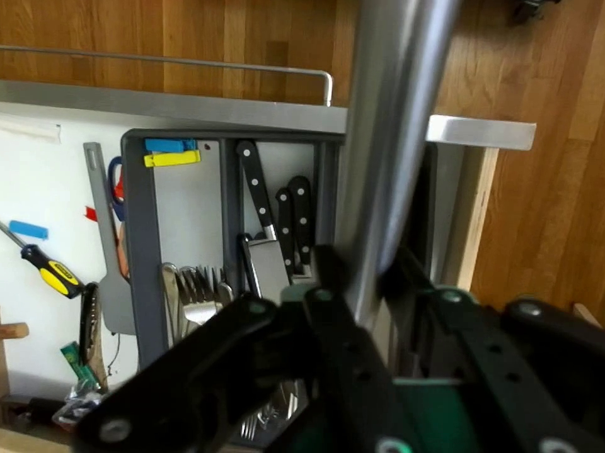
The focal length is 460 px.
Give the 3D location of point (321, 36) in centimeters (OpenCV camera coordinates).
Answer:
(4.4, -45.4, 110.8)

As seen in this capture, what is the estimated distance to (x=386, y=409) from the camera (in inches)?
3.08

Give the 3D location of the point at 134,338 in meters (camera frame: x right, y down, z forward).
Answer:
(-0.235, 0.158, 0.634)

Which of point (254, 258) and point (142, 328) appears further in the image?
point (142, 328)

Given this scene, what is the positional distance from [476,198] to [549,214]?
2.962ft

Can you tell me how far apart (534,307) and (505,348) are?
1.12 inches

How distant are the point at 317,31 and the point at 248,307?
3.618 feet

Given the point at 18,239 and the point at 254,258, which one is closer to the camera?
the point at 254,258

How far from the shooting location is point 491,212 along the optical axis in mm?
1230

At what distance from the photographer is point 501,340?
10.3 centimetres

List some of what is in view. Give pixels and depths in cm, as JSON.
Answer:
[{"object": "screwdriver", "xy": [51, 270], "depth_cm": 60.1}, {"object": "grey organizer", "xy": [142, 252], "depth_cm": 55.3}, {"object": "handle", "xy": [397, 126], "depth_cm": 12.4}]

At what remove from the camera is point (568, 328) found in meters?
0.116

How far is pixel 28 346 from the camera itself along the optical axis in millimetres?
677

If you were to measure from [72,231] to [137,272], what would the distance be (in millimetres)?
128

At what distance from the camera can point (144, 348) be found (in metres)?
0.589

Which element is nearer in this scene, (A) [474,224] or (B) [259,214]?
(A) [474,224]

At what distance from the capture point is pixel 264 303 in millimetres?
121

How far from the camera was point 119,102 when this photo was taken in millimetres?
377
